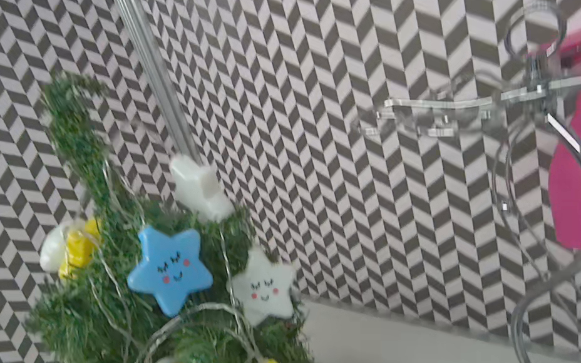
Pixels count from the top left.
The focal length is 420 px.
Which one is closer to the lens, pixel (185,107) or pixel (497,235), in this image?

That would be pixel (497,235).

What distance separates pixel (497,235) from pixel (336,290), in centimeters? Roughly is fine.

It comes to 30 cm.

How far apart are pixel (519,283) and pixel (342,284) in real space, point to point, in centimeters? Roughly is fine.

Roughly 27 cm.

Distance between pixel (141,74) and pixel (185,107) please
(Unit: centimeters) Roughly is fine.

Roughly 13 cm in a straight line.

Given pixel (519,283) and pixel (269,201), return the one farther from the camera.

Pixel (269,201), by depth.

Report the depth value at pixel (141,74). (Unit: centimeters) Roughly is fine.

Around 85 cm.

